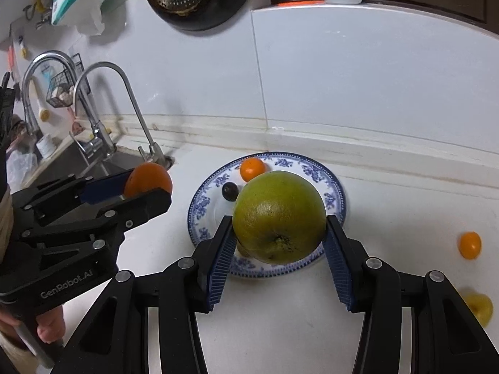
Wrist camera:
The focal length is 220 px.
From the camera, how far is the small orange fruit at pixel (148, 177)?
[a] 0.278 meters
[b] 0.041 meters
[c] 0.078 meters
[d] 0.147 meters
d
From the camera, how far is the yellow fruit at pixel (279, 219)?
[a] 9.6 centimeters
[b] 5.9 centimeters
a
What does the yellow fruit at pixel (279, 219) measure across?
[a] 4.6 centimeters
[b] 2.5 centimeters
a
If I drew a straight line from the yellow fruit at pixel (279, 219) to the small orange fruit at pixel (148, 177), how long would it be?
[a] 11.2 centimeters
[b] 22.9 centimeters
a
